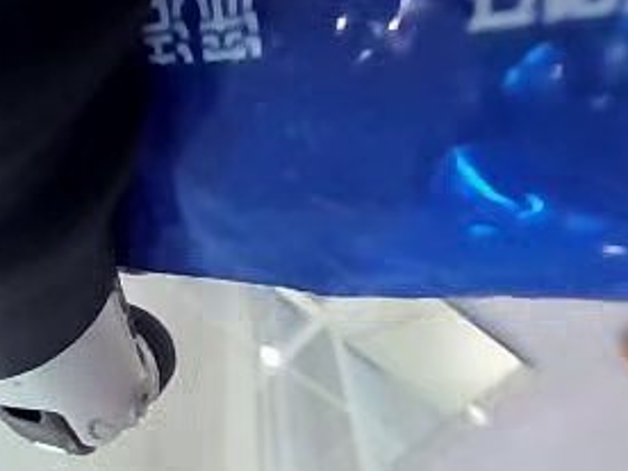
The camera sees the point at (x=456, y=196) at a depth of 69 millimeters.
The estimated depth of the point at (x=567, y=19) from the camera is 57 millimeters.
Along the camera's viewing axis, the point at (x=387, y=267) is 76 millimeters out.
